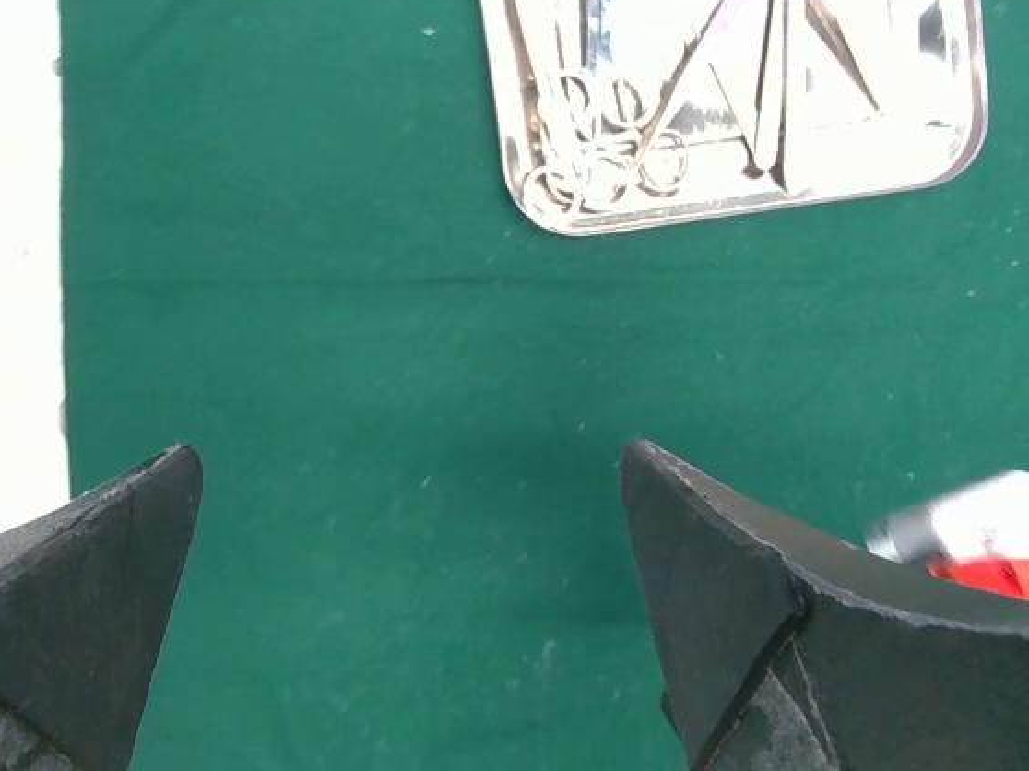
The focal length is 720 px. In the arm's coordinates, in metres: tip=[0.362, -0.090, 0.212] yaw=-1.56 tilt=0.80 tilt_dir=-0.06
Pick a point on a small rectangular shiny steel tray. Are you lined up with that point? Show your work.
Small rectangular shiny steel tray: pixel (710, 52)
Going straight down, the gripper lands at: (395, 367)
Error right in the image ≈ 0.153 m
Error up in the image ≈ 0.154 m
Image right, in the arm's axes = (cos(yaw), sin(yaw)) = (cos(-1.56), sin(-1.56)) = (0.011, -1.000)
Image up, in the arm's axes = (-sin(yaw), cos(yaw)) = (1.000, 0.011)
Move = error right * image right + error up * image up = 0.153 * (0.011, -1.000) + 0.154 * (1.000, 0.011) = (0.156, -0.151) m
Target = tip + move = (0.362, -0.090) + (0.156, -0.151) = (0.518, -0.241) m
Length of the move = sqrt(0.156^2 + (-0.151)^2) = 0.217 m
Lined up (within 0.02 m)? 0.217 >= 0.02, so no
